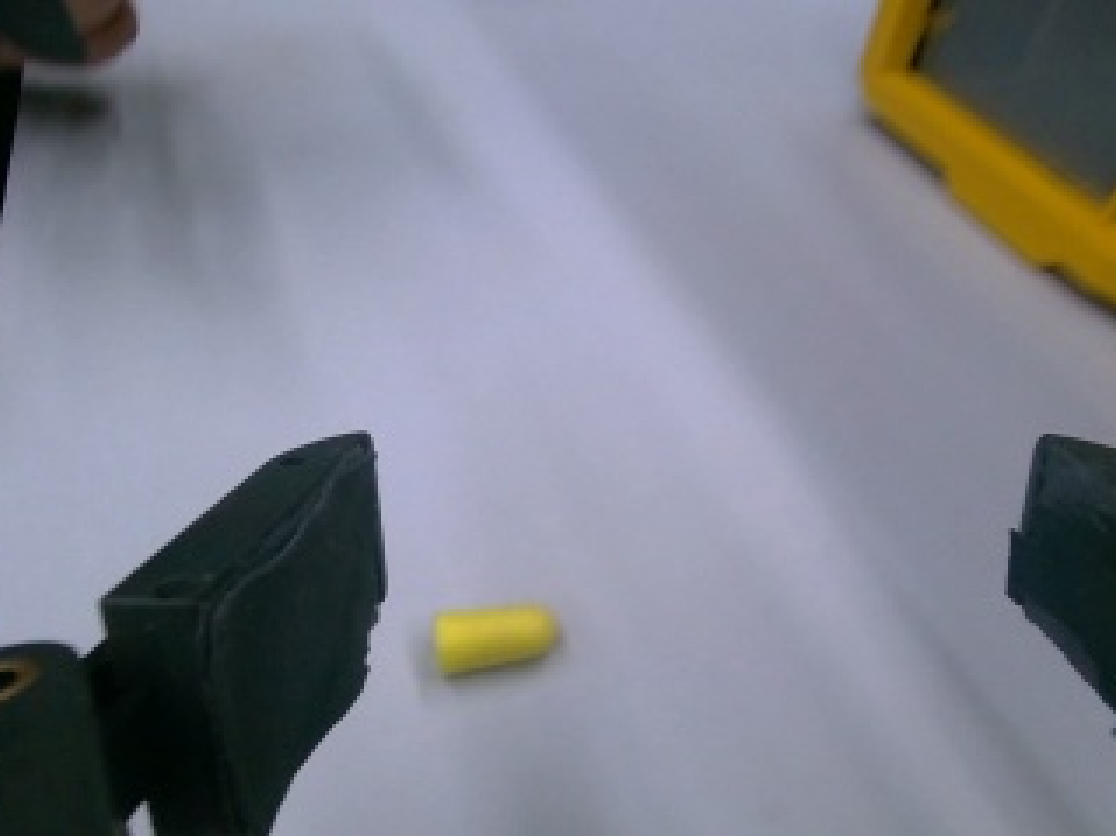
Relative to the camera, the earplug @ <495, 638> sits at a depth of 15 cm.
